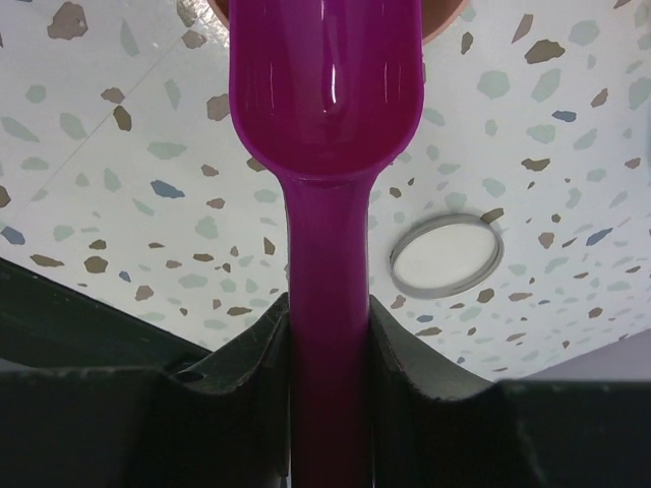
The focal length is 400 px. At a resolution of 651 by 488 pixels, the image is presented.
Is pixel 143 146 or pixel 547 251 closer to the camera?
pixel 143 146

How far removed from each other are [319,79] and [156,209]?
0.646 ft

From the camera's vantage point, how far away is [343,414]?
4.19 inches

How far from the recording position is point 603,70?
0.22 metres

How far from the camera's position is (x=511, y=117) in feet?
0.76

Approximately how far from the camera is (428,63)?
20.4cm

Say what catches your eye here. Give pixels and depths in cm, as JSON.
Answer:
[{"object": "white round lid", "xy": [447, 255], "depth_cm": 31.1}, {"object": "purple scoop", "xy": [326, 82], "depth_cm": 8.8}]

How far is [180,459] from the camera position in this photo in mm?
42

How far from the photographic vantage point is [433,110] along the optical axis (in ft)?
0.73

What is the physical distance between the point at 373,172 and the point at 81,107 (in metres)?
0.18

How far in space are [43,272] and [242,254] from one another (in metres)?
0.14

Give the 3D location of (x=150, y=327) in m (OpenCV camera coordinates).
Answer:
(-0.154, 0.065, 0.335)

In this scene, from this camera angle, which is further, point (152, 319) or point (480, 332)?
point (480, 332)

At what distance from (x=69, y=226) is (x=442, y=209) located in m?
0.25

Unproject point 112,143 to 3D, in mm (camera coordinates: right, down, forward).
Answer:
(-120, -58, 216)

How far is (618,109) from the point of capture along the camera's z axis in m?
0.23

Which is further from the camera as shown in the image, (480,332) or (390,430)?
(480,332)

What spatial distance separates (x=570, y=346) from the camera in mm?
449
